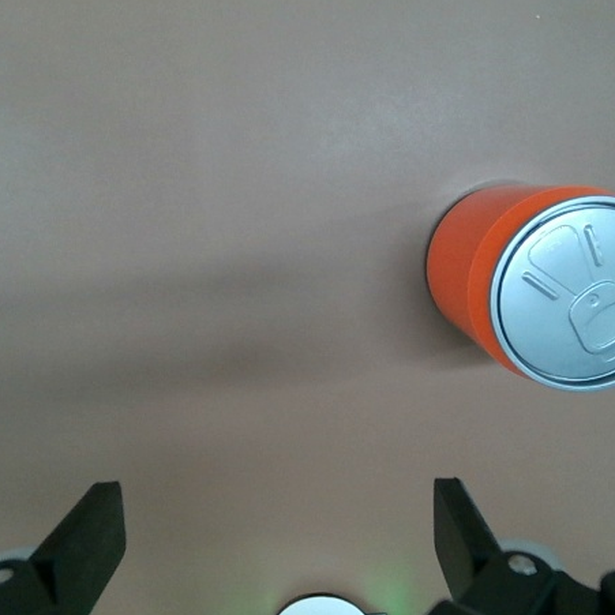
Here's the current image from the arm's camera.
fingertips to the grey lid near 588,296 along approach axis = 27.9 cm
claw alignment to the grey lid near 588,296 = right: 24.3 cm and up: 2.6 cm
